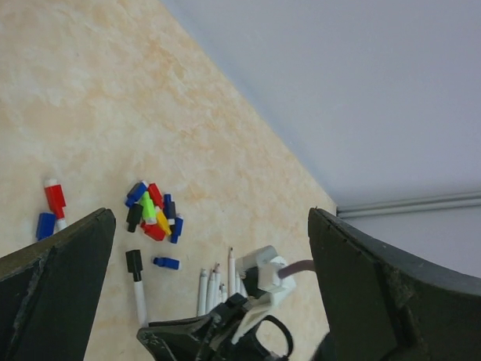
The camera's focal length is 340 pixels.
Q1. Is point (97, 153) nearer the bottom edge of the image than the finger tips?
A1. No.

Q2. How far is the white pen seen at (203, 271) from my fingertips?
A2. About 35.8cm from the white pen seen at (203, 271).

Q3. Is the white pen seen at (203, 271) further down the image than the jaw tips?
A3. Yes.

